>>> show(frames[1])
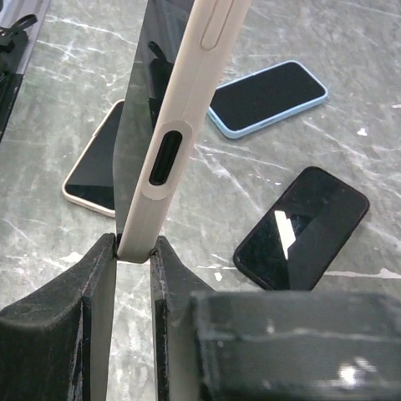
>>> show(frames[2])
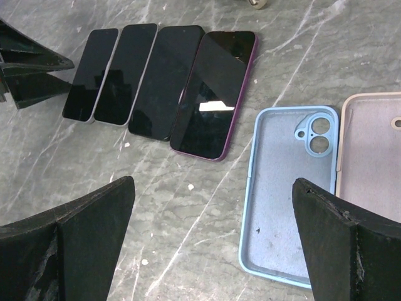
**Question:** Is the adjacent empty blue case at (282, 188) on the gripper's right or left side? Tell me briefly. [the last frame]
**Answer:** Right, judging by the image.

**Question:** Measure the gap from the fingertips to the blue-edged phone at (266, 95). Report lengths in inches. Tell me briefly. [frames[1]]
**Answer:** 14.4 inches, roughly.

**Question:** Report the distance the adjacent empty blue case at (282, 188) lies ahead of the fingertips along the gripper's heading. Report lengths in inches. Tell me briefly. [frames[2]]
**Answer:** Approx. 2.0 inches.

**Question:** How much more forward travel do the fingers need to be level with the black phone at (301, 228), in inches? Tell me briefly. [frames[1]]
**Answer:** 5.0 inches in the pointing direction.

